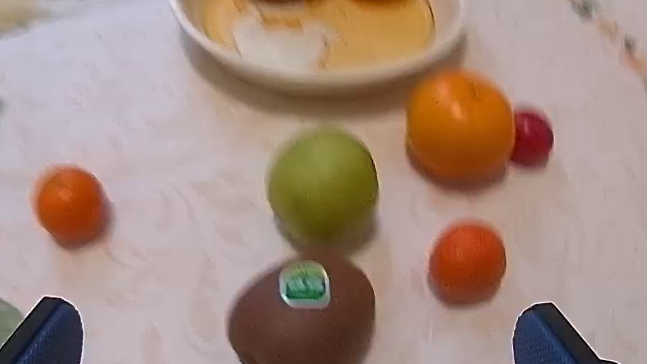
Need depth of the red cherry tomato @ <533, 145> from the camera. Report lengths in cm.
26.8 centimetres
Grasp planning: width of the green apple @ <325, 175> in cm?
4.9 centimetres
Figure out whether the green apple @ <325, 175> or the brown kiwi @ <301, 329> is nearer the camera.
the brown kiwi
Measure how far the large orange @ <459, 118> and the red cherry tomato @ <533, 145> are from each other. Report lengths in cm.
6.0 centimetres
